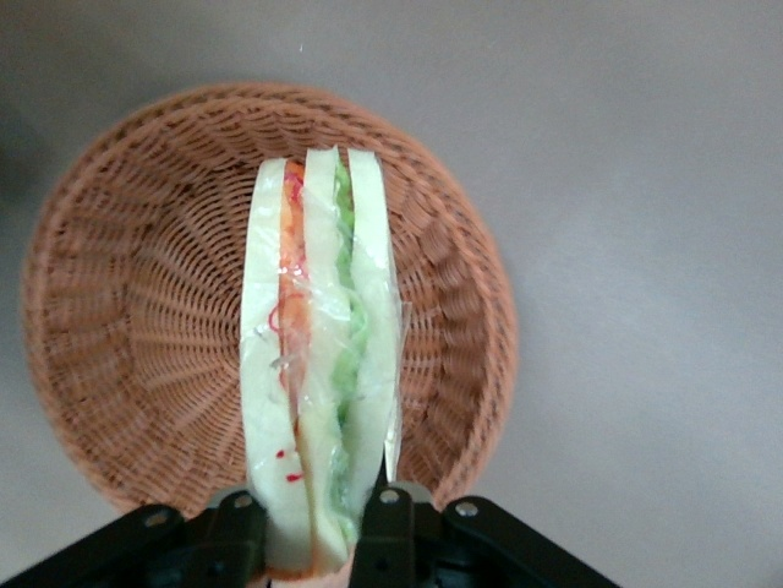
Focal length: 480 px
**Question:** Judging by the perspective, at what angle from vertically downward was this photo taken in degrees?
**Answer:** 11

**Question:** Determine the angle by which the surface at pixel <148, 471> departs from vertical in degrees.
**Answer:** 32

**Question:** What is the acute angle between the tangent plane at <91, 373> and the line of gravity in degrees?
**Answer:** 30

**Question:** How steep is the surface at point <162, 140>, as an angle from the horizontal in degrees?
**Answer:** 60

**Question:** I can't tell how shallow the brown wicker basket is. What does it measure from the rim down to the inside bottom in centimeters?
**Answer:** 4.4

